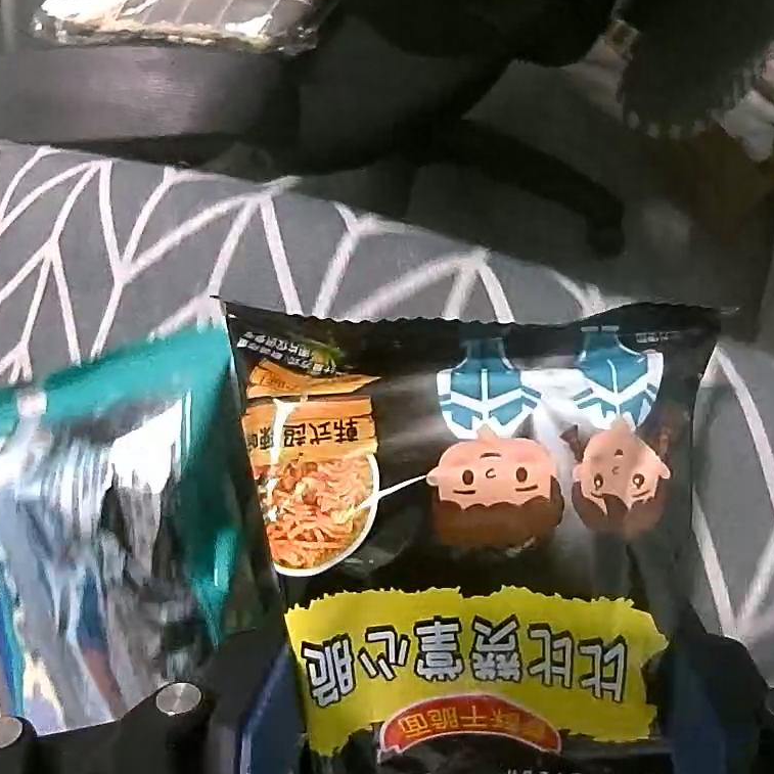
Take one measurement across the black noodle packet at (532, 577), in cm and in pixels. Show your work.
Actual size ≈ 6.2 cm
Edge pixels: (276, 569), (677, 583)
Apparent size = √((677 − 276)² + (583 − 569)²) = 401 px
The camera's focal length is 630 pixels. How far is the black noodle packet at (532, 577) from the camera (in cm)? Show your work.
Distance from the camera = focal length × actual size / apparent size = 630 × 6.2 / 401 = 9.7 cm
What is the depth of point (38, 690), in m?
0.118
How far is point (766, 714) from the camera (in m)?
0.072
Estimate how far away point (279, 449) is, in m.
0.096
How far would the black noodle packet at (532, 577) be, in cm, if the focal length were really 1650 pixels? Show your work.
Distance from the camera = focal length × actual size / apparent size = 1650 × 6.2 / 401 = 25.5 cm
